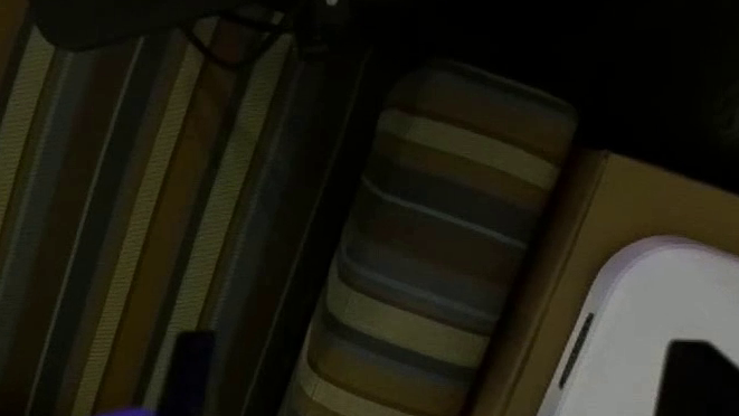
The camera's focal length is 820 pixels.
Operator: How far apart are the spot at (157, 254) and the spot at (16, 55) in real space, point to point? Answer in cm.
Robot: approx. 23.5 cm
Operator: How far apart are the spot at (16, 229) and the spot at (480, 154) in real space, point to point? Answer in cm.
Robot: approx. 47.3 cm
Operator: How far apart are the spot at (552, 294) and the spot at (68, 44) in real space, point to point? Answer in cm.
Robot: approx. 36.6 cm
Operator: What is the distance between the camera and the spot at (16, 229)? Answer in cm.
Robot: approx. 79.3 cm
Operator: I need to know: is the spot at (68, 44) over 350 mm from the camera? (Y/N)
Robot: Y
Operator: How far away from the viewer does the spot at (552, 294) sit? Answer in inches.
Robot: approx. 23.5 in
